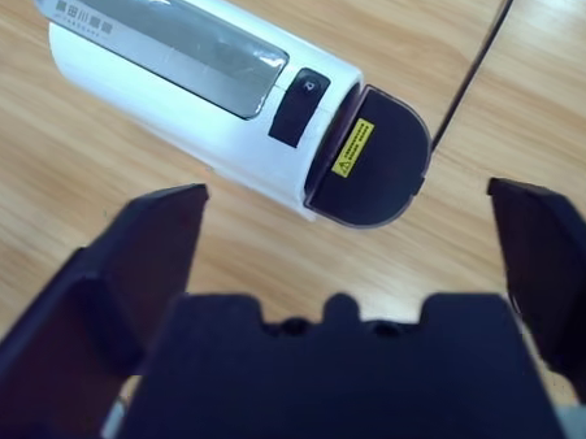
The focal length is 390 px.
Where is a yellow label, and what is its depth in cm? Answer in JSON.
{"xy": [363, 129], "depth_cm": 28.5}
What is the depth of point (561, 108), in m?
0.46
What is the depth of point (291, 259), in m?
0.44
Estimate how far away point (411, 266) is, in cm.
44.1
